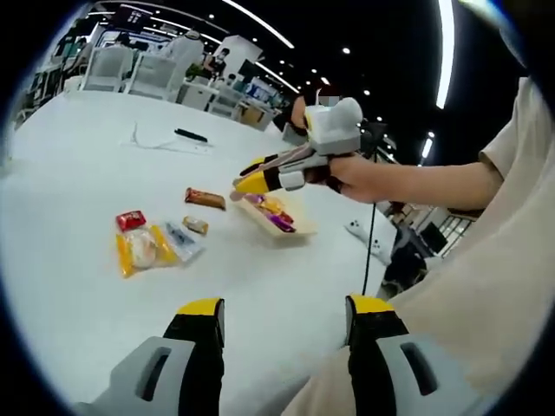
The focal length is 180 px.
The spot at x=366, y=318 has a depth from the camera of 75 mm.
The distance from the camera to the spot at x=173, y=263 is 197 mm.
The depth of the spot at x=294, y=335 is 212 mm.
Between the spot at x=158, y=298 and the spot at x=418, y=239, the one more in the foreground is the spot at x=158, y=298.
The z-distance from the camera to the spot at x=270, y=126 is 1602 mm.
Seen from the camera, the spot at x=255, y=342 lies at a depth of 178 mm.
